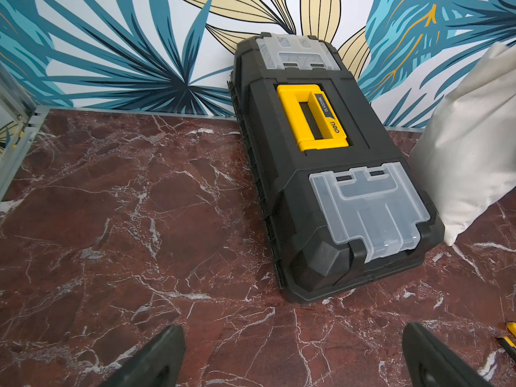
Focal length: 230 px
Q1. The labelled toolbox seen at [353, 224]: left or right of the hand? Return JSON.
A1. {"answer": "right"}

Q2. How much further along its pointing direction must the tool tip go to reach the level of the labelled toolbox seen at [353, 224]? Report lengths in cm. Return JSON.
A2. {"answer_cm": 14.4}

